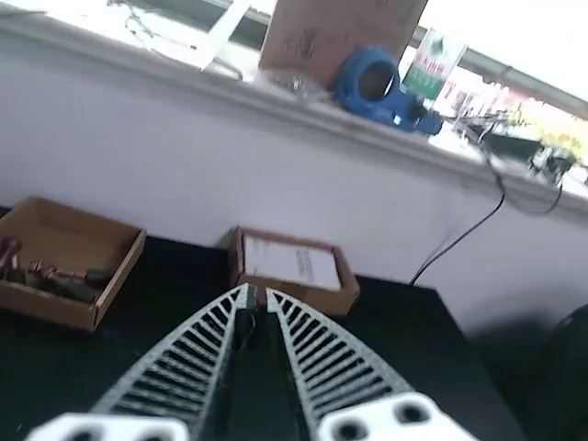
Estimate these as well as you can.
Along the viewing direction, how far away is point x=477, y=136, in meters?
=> It's 0.69 meters away.
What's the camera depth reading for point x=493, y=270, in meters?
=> About 0.78 meters from the camera.
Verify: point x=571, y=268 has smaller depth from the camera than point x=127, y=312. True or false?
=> False
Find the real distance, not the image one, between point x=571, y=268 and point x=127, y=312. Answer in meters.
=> Approximately 0.80 meters.
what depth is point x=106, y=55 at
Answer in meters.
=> About 0.47 meters from the camera.
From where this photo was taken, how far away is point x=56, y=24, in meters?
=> I'd estimate 0.45 meters.
